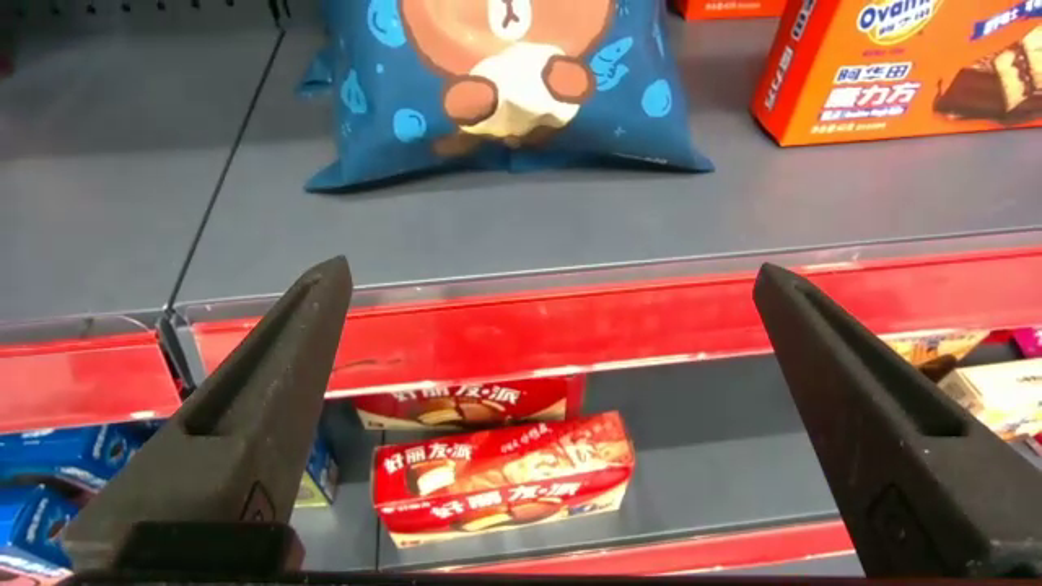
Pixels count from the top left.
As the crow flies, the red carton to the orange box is 403mm.
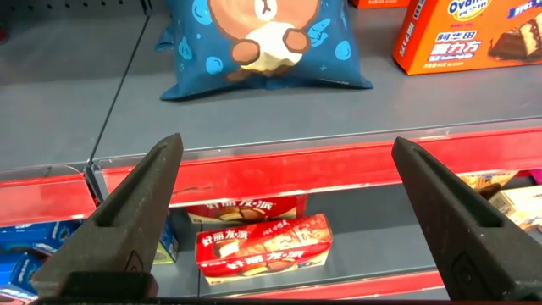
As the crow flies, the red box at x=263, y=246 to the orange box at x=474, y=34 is 400mm.
